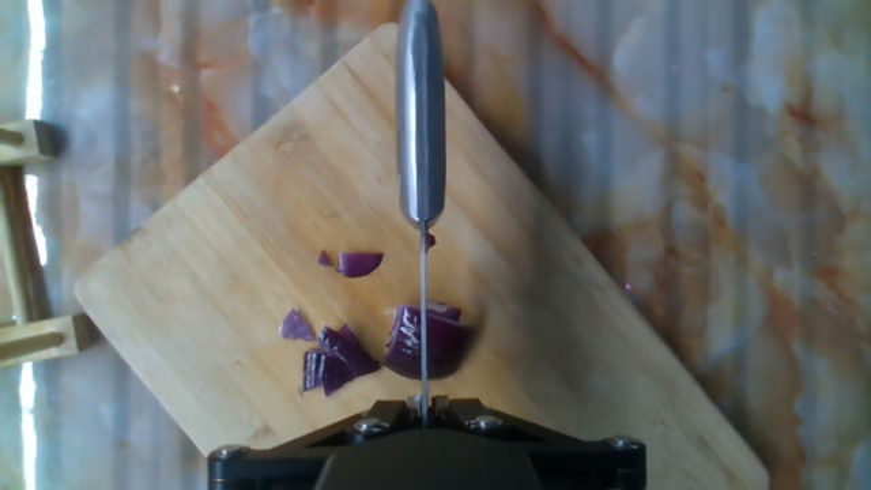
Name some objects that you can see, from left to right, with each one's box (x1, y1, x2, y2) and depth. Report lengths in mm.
wooden cutting board: [76, 26, 768, 489], 339 mm
red onion piece: [279, 309, 316, 342], 339 mm
red onion piece: [302, 348, 355, 396], 337 mm
red onion piece: [318, 325, 380, 377], 336 mm
red onion piece: [336, 253, 384, 278], 340 mm
red onion piece: [385, 305, 476, 380], 335 mm

